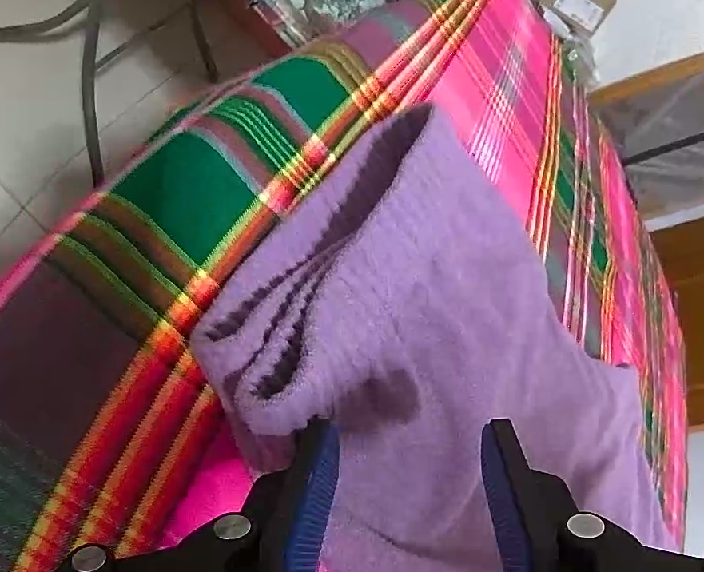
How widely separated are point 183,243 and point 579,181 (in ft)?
1.370

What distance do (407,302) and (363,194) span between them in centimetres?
4.2

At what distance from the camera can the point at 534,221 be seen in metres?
0.324

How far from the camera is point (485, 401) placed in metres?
0.186

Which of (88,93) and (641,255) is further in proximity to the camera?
(88,93)

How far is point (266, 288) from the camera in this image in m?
0.145

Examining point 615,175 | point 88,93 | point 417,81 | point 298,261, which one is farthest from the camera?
point 88,93

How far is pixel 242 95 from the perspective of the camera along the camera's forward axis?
0.558ft

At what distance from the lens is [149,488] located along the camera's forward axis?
4.39 inches

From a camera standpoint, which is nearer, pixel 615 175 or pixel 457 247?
pixel 457 247

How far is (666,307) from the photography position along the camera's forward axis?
69.1 cm

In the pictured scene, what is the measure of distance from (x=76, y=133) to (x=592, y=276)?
0.852m

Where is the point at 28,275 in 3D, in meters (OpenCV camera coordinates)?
(-0.082, -0.003, 0.105)

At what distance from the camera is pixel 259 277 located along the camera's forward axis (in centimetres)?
14.5

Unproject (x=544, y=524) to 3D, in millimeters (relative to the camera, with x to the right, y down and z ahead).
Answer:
(34, 43, 77)

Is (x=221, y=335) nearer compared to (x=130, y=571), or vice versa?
(x=130, y=571)

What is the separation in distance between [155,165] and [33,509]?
101mm

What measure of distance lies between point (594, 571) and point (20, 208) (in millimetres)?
875

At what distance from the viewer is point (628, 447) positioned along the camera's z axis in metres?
0.306

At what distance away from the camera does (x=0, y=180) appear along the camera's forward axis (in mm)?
658

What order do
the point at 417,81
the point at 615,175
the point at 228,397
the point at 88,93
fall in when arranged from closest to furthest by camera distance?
the point at 228,397 → the point at 417,81 → the point at 615,175 → the point at 88,93

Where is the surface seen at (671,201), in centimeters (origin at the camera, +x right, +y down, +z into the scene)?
(136.5, -38.2, 178.5)

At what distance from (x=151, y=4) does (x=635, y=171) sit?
1.844 m
